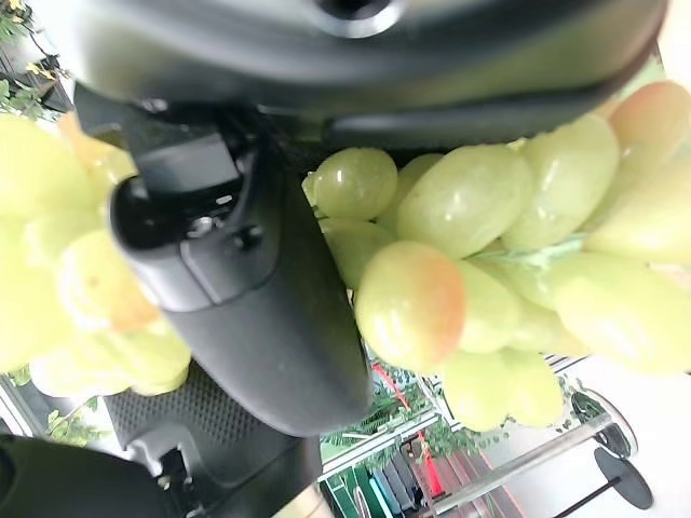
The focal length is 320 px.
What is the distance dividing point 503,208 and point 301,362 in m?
0.060

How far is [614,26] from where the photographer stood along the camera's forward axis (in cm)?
4.5

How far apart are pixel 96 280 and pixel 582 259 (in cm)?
12.5

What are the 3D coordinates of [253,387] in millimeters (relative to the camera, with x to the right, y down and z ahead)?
(-21, 28, 77)

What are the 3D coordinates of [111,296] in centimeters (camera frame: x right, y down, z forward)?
(-5.9, 0.7, 8.4)

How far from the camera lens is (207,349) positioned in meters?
0.070

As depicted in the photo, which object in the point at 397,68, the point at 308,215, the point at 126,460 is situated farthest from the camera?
the point at 126,460

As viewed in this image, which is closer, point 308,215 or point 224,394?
point 308,215

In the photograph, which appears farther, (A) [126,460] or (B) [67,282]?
(A) [126,460]

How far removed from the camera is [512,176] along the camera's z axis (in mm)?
74

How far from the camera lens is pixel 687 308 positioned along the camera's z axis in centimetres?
7.4

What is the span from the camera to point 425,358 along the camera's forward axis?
0.232ft

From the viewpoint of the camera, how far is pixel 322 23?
42mm

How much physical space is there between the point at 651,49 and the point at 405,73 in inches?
1.59

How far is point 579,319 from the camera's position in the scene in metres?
0.080

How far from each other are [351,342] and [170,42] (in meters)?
0.070

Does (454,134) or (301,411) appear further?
(301,411)

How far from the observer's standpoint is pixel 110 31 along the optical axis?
46 millimetres

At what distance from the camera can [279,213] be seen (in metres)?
0.061

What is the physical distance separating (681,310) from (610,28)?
0.067 metres

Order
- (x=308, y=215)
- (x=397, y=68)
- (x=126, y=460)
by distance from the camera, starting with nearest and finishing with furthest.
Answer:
(x=397, y=68) → (x=308, y=215) → (x=126, y=460)

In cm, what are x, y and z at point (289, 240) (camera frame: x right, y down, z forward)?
(-1.1, -0.6, 6.4)
